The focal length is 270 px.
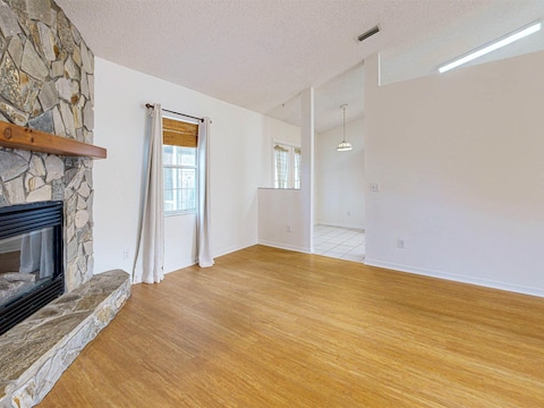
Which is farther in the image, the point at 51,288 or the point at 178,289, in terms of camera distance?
the point at 178,289

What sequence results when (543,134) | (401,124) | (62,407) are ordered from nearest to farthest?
(62,407) → (543,134) → (401,124)

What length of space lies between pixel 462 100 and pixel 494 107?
1.06 ft

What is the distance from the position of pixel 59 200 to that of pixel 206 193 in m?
1.97

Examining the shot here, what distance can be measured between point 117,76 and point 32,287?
2.34 meters

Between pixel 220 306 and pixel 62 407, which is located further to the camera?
pixel 220 306

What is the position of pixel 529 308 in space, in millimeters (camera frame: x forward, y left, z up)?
(2875, -2520, -1036)

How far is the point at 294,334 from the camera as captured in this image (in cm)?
221

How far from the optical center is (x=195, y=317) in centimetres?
239

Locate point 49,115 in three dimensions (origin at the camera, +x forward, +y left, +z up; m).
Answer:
(1.95, 1.78, 0.71)

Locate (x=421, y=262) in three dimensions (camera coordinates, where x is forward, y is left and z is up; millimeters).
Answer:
(3842, -2009, -799)

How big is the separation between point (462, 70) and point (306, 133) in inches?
84.8

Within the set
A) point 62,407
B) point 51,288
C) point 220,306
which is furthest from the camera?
point 220,306

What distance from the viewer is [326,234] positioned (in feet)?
22.0

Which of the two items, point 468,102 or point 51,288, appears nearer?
point 51,288

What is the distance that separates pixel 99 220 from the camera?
9.18 feet

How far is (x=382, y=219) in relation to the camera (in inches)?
162

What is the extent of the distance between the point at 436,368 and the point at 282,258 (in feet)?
8.87

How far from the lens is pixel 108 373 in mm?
1636

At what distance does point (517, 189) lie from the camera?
10.8 ft

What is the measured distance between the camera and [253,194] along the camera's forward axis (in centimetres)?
526

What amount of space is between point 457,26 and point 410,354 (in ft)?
12.7

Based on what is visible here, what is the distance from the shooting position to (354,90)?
207 inches
